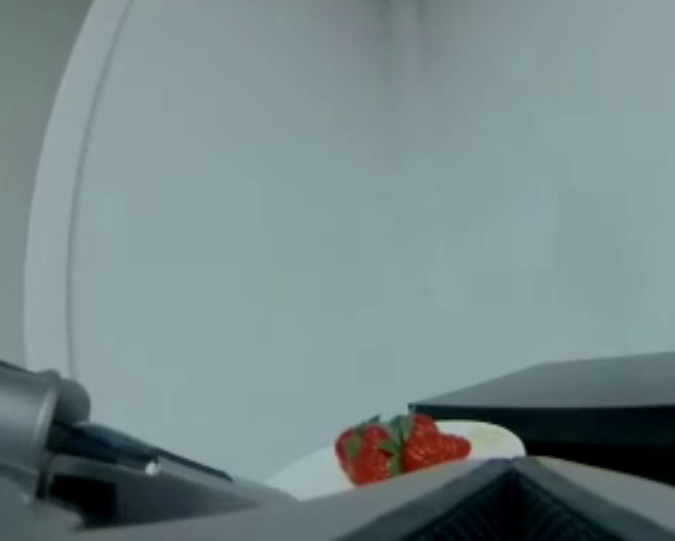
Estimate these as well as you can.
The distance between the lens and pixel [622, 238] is 53.4 centimetres.
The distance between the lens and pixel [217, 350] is 78.9 centimetres.
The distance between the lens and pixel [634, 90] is 50.1 centimetres.
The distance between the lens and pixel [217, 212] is 83.1 centimetres.
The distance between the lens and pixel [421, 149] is 97.8 centimetres.
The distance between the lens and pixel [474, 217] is 83.6 centimetres.
